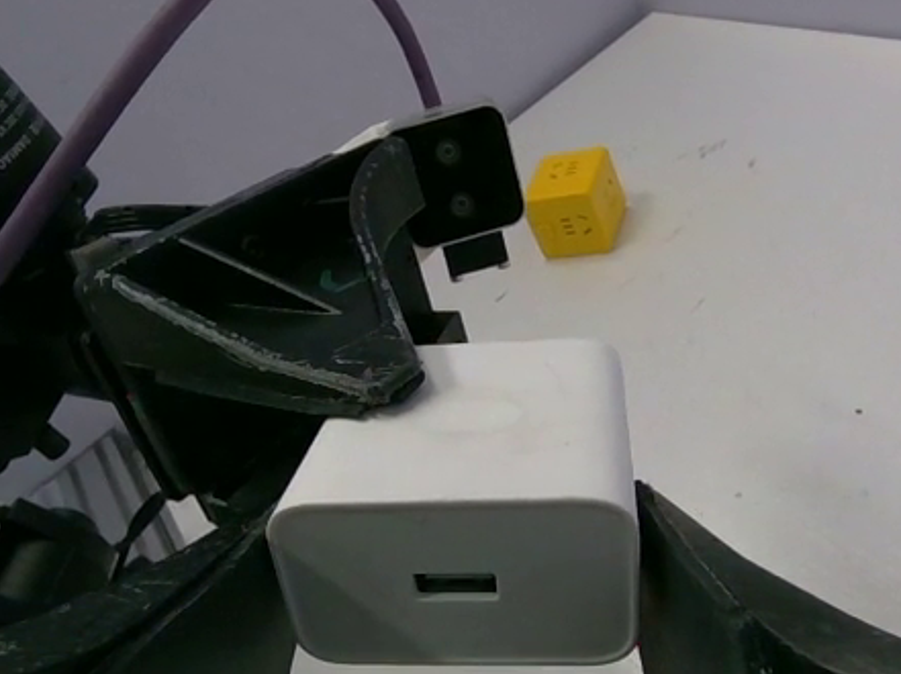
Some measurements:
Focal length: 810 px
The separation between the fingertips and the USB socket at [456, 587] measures 3.1 cm.
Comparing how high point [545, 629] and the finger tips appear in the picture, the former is lower.
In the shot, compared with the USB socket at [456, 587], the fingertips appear higher.
